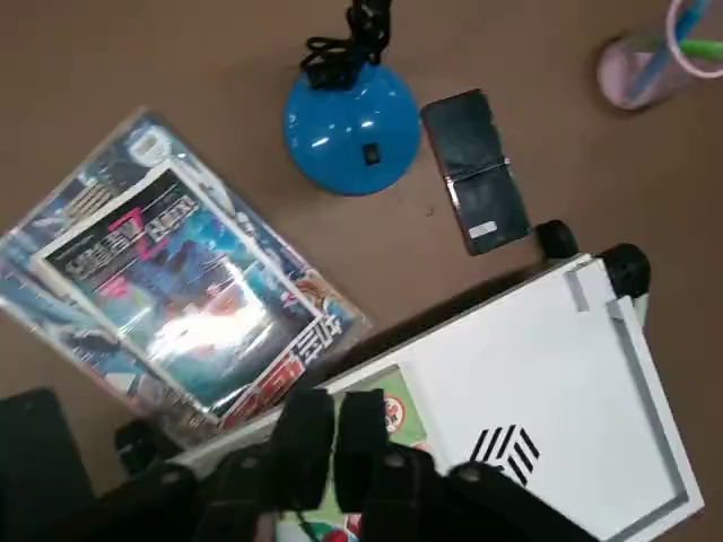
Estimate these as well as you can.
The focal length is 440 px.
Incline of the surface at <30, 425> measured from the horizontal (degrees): 0°
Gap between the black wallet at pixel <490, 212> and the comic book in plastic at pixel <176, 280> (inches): 7 in
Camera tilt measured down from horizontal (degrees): 79°
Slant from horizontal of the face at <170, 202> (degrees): 11°
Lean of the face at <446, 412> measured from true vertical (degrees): 89°
